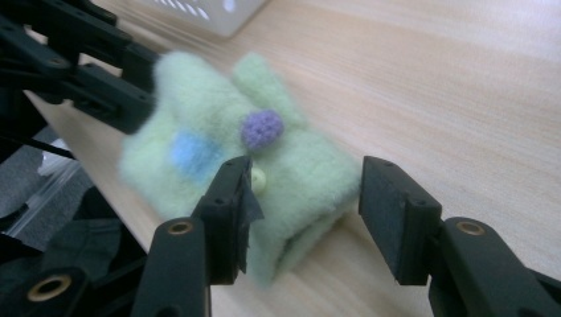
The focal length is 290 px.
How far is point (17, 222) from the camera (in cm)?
120.9
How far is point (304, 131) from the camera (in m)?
0.120
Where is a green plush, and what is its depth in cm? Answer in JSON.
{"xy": [221, 119], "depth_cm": 11.8}
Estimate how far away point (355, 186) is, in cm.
9.9
